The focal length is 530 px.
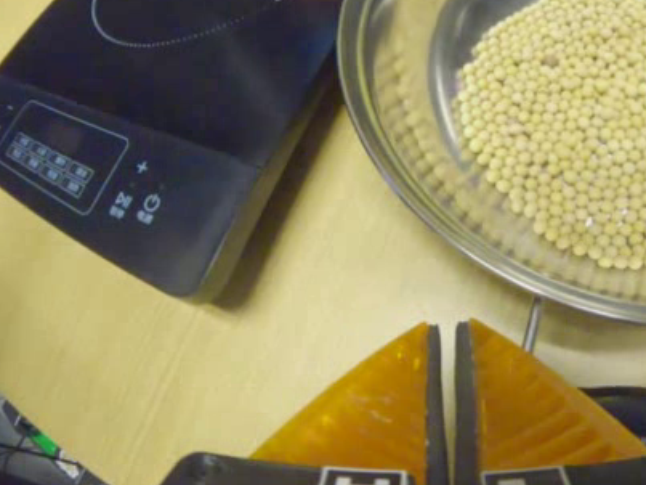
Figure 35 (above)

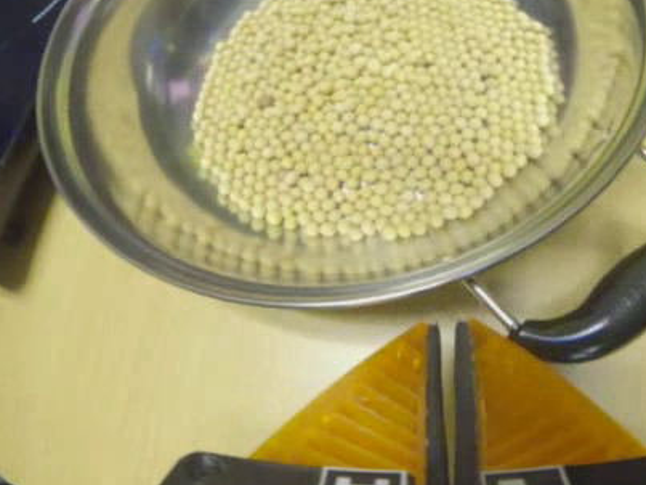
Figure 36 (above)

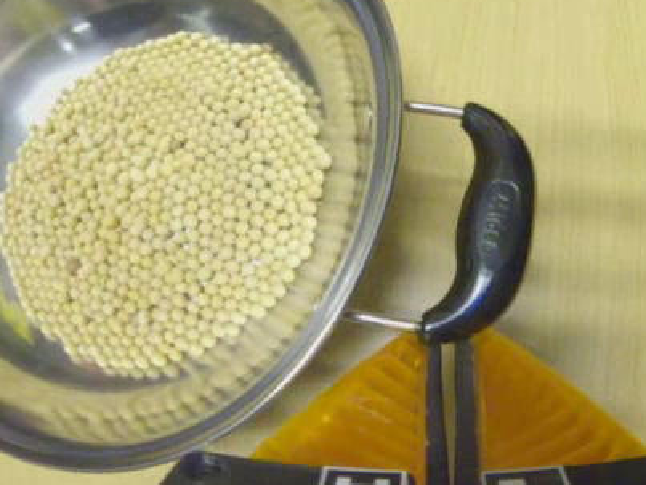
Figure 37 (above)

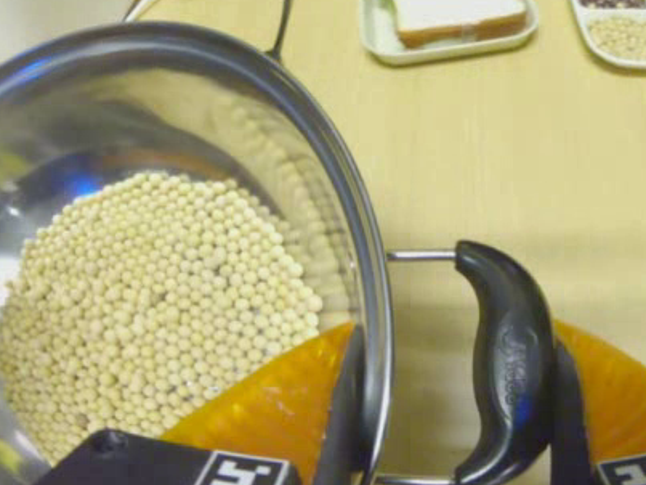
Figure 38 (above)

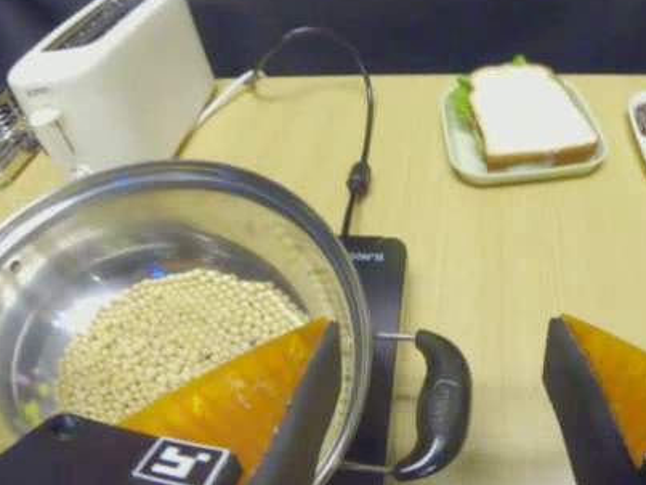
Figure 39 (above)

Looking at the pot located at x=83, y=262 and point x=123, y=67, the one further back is point x=123, y=67.
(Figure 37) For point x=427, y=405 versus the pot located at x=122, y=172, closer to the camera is point x=427, y=405.
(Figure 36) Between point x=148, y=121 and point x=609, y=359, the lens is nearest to point x=609, y=359.
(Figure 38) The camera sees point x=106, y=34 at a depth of 21.3 cm.
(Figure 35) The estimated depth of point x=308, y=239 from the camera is 24.8 cm.
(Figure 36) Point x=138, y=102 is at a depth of 24.1 cm.
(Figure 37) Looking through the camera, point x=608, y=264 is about 19.8 cm away.
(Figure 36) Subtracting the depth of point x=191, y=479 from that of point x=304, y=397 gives 13.3 cm.
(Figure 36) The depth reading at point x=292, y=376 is 21.8 cm.
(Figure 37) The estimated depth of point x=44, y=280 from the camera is 23.3 cm.
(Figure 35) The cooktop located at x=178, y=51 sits 24.9 cm from the camera.
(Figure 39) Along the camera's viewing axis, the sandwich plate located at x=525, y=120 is 44.2 cm out.
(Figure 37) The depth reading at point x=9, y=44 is 25.0 cm.
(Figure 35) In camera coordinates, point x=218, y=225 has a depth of 20.5 cm.
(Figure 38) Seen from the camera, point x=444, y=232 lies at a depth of 33.1 cm.
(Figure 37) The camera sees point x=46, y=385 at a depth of 19.8 cm.
